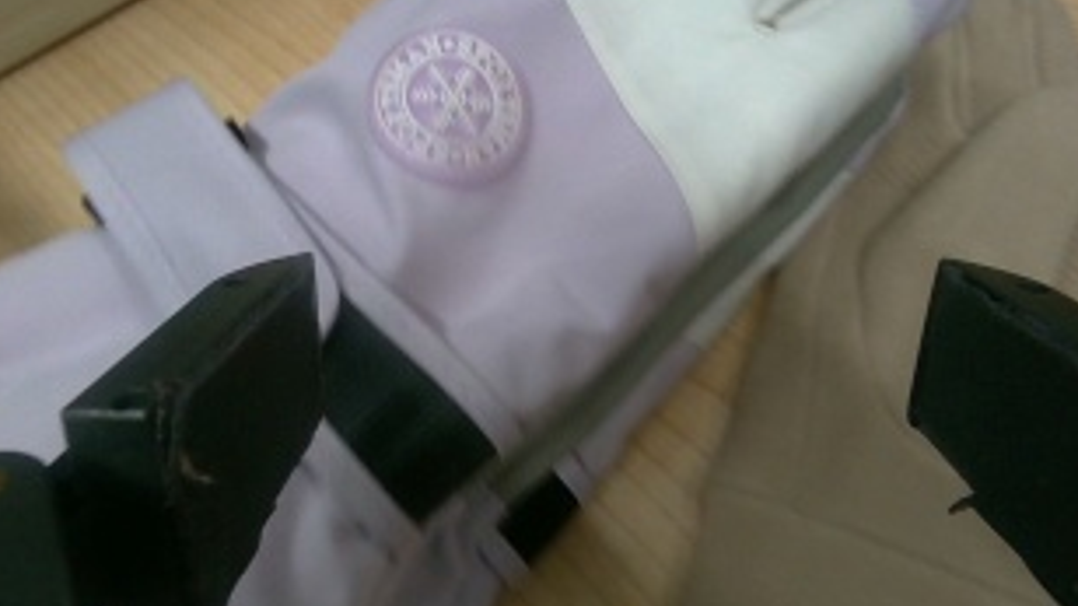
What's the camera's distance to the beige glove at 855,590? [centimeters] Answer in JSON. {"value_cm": 15.5}
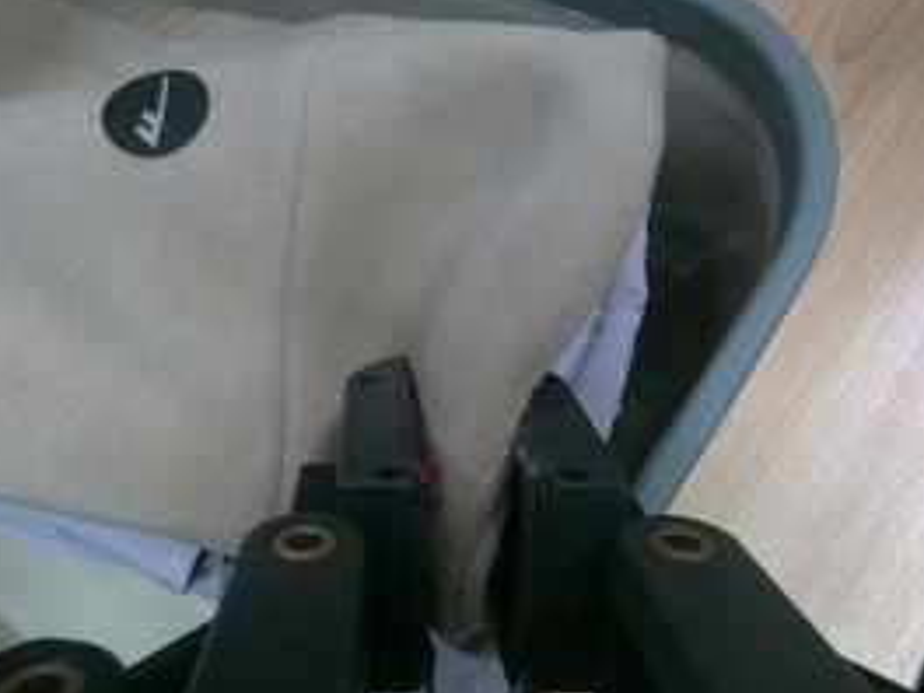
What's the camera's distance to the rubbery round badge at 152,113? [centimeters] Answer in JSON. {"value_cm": 14.8}
